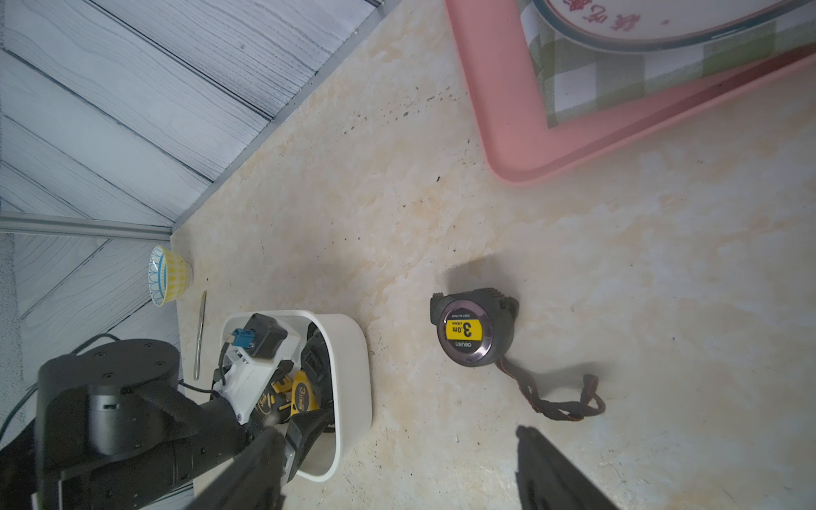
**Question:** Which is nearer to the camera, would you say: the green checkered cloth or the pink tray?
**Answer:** Pretty sure it's the green checkered cloth.

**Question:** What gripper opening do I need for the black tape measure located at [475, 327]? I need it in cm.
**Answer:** roughly 6.2 centimetres

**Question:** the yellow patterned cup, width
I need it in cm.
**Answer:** Looks like 9.1 centimetres.

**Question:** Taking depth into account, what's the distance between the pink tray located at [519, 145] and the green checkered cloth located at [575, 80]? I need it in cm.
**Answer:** Roughly 5.3 centimetres.

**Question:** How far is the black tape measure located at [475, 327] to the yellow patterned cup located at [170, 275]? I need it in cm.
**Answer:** The distance is about 64.0 centimetres.

